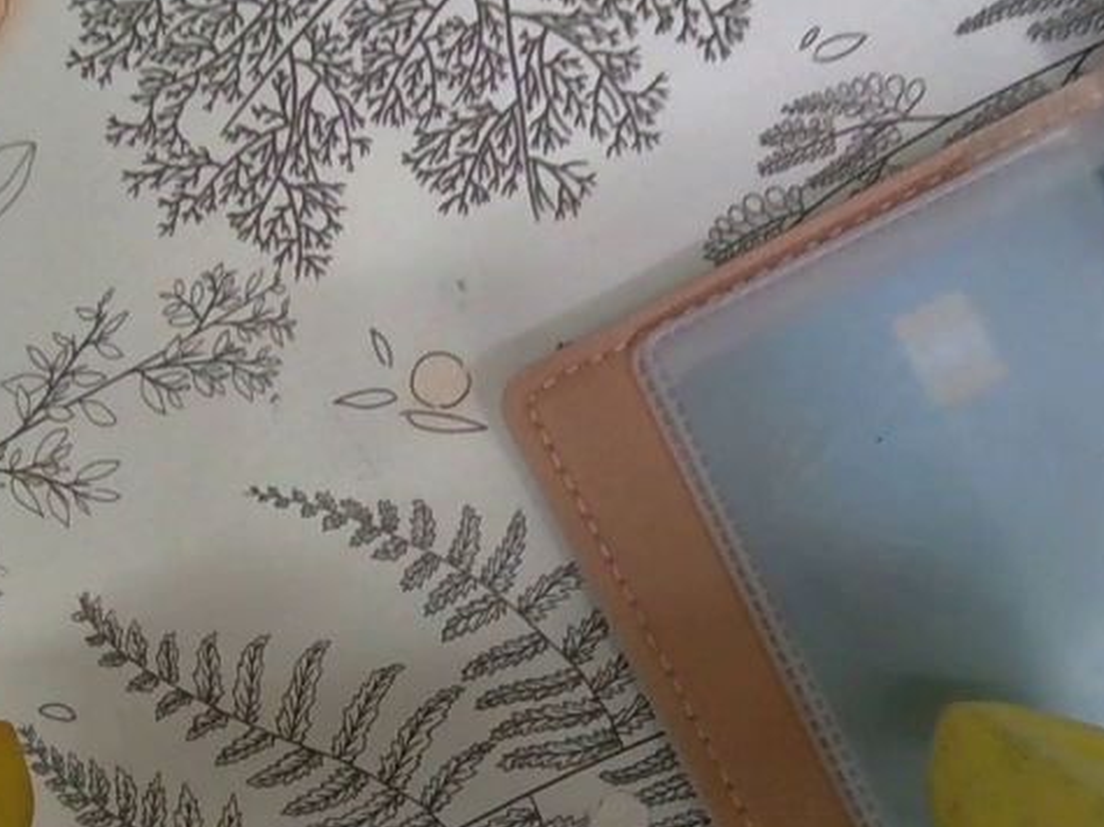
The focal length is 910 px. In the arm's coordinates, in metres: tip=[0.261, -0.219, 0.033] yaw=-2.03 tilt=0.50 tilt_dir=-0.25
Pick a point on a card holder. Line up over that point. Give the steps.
Card holder: pixel (865, 482)
Going straight down, the gripper lands at: (492, 706)
Offset right in the picture: about 0.045 m
Offset up in the picture: about 0.028 m
Picture right, in the arm's axes = (cos(yaw), sin(yaw)) = (cos(-2.03), sin(-2.03)) = (-0.443, -0.896)
Picture up, in the arm's axes = (-sin(yaw), cos(yaw)) = (0.896, -0.443)
Move = offset right * picture right + offset up * picture up = 0.045 * (-0.443, -0.896) + 0.028 * (0.896, -0.443) = (0.005, -0.053) m
Target = tip + move = (0.261, -0.219) + (0.005, -0.053) = (0.266, -0.272) m
Distance to move = sqrt(0.005^2 + (-0.053)^2) = 0.053 m
Lined up before moving (within 0.02 m)? 0.053 >= 0.02, so no
